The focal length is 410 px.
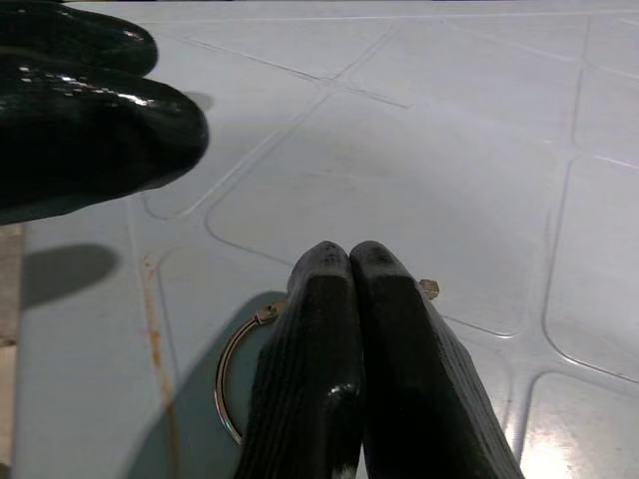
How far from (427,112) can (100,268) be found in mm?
154

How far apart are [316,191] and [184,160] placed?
0.069 meters

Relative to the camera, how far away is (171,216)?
13.3cm

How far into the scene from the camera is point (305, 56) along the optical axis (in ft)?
0.698

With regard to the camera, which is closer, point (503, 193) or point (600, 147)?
point (503, 193)

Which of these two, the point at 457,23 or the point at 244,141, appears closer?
the point at 244,141

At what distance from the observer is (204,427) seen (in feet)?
0.299

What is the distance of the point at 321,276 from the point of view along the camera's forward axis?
74 mm

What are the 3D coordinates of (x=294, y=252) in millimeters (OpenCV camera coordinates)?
(-8, 5, 128)

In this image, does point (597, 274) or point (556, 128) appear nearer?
point (597, 274)

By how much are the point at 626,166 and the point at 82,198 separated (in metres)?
0.214

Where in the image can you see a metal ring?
[232,384]

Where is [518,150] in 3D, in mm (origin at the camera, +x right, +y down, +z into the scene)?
(90, -39, 180)

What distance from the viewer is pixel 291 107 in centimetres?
18.2

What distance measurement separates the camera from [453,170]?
165 millimetres

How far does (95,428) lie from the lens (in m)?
0.090

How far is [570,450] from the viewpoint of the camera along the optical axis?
97mm

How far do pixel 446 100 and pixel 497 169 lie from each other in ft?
0.172
